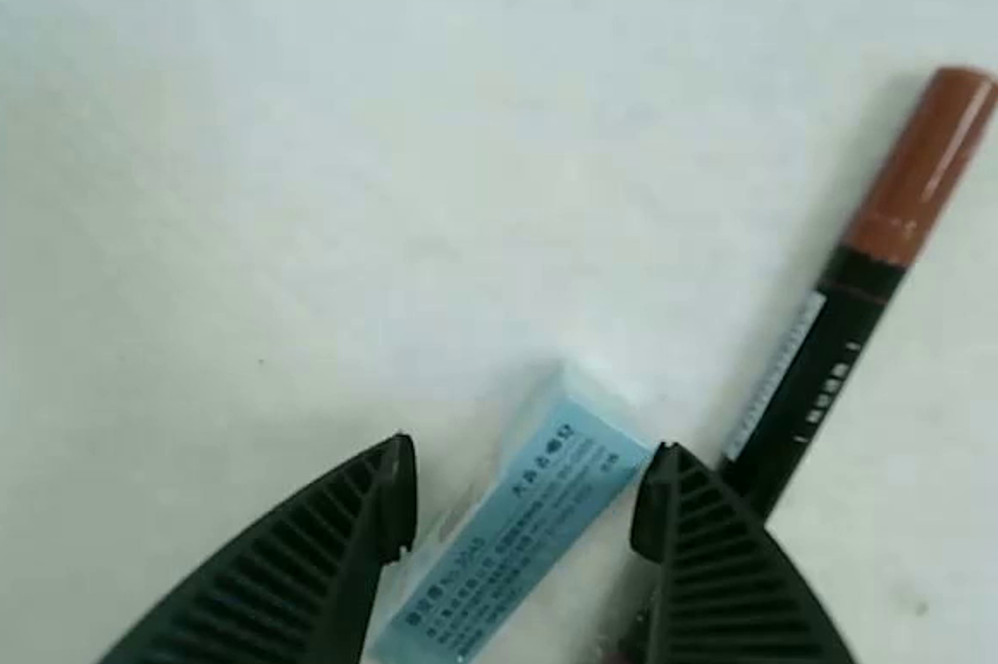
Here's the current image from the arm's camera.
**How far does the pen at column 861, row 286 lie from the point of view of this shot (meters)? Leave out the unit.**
0.116

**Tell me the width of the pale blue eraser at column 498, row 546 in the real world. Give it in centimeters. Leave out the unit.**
1.9

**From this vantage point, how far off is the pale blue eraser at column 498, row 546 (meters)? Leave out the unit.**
0.134

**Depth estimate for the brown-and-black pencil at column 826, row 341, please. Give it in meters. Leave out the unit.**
0.120

